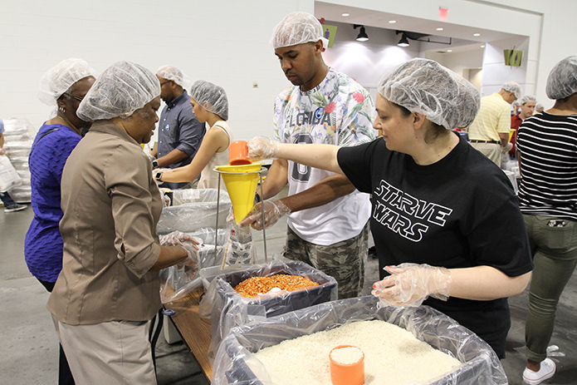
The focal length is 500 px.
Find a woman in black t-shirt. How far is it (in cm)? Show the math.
Pixel: (431, 200)
Edge pixels: (378, 86), (503, 355)
Apparent size = √((503 - 378)² + (355 - 86)²) = 297 px
Real size ≈ 82.1 cm
Distance = focal length × real size / apparent size = 500 × 82.1 / 297 = 138.2 cm
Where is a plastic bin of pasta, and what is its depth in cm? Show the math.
Pixel: (265, 304)
Edge pixels: (200, 314), (333, 278)
Apparent size = √((333 - 200)² + (314 - 278)²) = 138 px
Real size ≈ 43.9 cm
Distance = focal length × real size / apparent size = 500 × 43.9 / 138 = 159.1 cm
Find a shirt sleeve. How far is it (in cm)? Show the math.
Pixel: (133, 209)
Edge pixels: (124, 145), (141, 276)
Apparent size = √((141 - 124)² + (276 - 145)²) = 132 px
Real size ≈ 38.9 cm
Distance = focal length × real size / apparent size = 500 × 38.9 / 132 = 147.3 cm
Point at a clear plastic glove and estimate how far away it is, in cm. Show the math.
Pixel: (413, 284)
Edge pixels: (371, 291), (452, 279)
Apparent size = √((452 - 371)² + (291 - 279)²) = 82 px
Real size ≈ 21.3 cm
Distance = focal length × real size / apparent size = 500 × 21.3 / 82 = 129.9 cm
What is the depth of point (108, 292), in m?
1.555
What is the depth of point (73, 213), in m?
1.501
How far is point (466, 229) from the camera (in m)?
1.326
